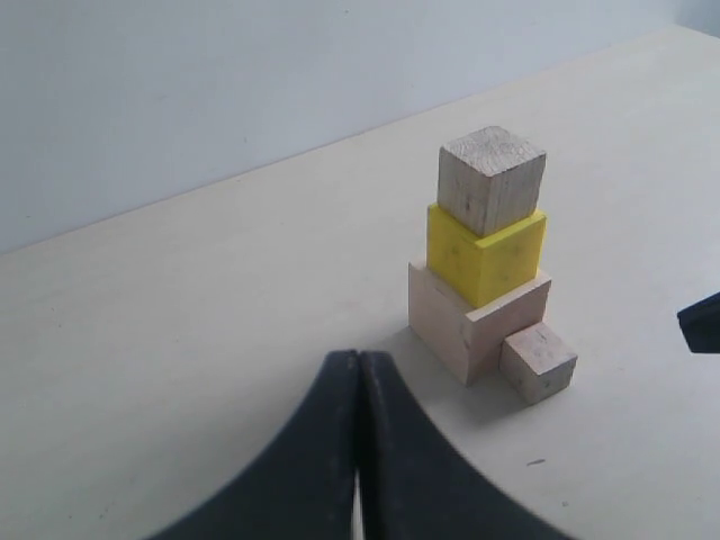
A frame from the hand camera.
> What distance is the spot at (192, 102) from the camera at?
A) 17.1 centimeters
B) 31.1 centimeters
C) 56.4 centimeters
C
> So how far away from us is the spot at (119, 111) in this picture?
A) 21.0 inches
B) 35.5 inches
A
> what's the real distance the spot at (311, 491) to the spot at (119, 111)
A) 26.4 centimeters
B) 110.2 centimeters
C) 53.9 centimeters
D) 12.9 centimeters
C
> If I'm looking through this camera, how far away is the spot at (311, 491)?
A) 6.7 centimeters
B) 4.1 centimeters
A
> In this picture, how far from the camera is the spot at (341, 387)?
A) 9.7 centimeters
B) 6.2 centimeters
A
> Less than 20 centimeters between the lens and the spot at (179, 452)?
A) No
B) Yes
A
